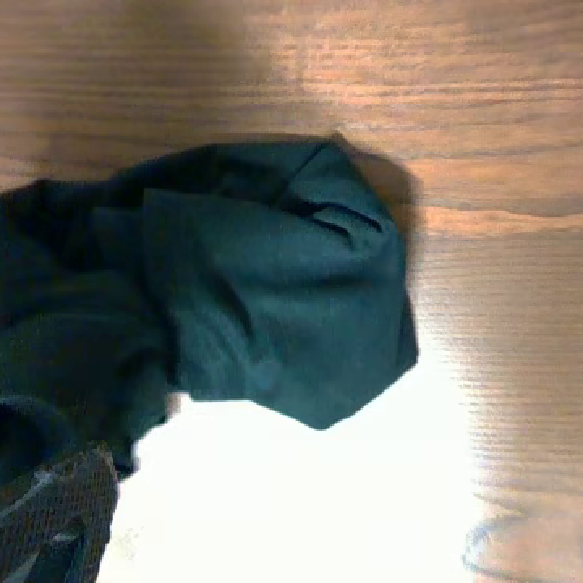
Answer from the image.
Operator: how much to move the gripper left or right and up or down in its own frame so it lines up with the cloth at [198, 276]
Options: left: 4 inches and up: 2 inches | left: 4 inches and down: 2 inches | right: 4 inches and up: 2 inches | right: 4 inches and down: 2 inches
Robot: left: 4 inches and down: 2 inches
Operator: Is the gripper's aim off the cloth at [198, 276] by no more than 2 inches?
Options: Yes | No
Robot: No
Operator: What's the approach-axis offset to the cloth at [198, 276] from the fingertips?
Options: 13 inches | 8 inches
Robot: 8 inches
